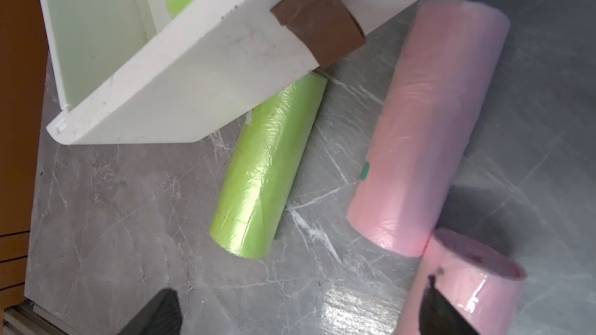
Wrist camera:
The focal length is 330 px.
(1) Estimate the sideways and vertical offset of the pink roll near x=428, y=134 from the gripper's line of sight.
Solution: right 6.8 centimeters, up 0.6 centimeters
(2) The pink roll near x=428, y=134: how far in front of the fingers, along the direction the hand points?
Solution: ~8.7 centimeters
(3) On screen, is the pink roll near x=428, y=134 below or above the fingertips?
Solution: above
